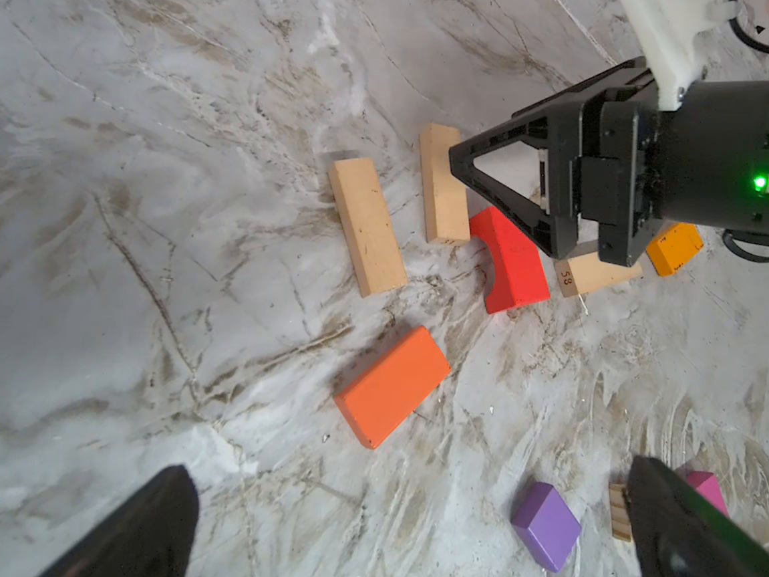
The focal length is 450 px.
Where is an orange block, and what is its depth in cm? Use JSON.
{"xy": [379, 399], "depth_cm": 23.4}
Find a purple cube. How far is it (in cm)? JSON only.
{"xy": [544, 521], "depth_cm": 25.5}
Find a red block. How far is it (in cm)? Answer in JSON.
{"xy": [518, 265], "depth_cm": 28.0}
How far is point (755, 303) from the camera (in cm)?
43.8
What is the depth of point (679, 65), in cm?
18.2
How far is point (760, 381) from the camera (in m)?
0.406
